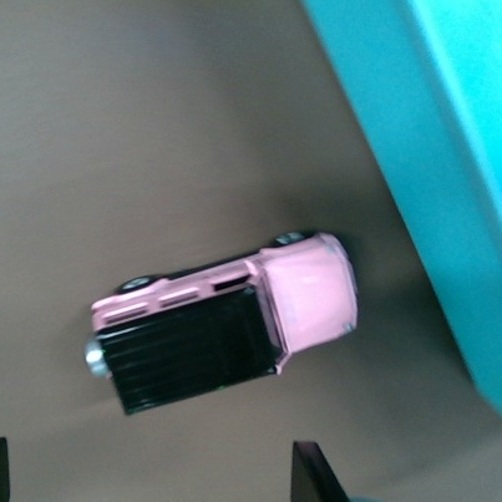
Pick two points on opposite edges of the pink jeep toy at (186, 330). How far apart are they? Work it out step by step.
Physical size ≈ 13.0 cm
Edge pixels: (86, 360), (353, 282)
Size in pixels = √((353 - 86)² + (360 - 282)²) = 278 px
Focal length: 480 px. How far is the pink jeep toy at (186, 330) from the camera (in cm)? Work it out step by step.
Depth = focal length × physical size / size in pixels = 480 × 13.0 / 278 = 22.4 cm
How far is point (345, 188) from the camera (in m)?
0.247
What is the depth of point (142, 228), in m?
0.249
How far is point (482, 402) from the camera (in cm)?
27.6
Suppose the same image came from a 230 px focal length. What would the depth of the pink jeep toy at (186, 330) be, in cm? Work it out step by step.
Depth = focal length × physical size / size in pixels = 230 × 13.0 / 278 = 10.8 cm
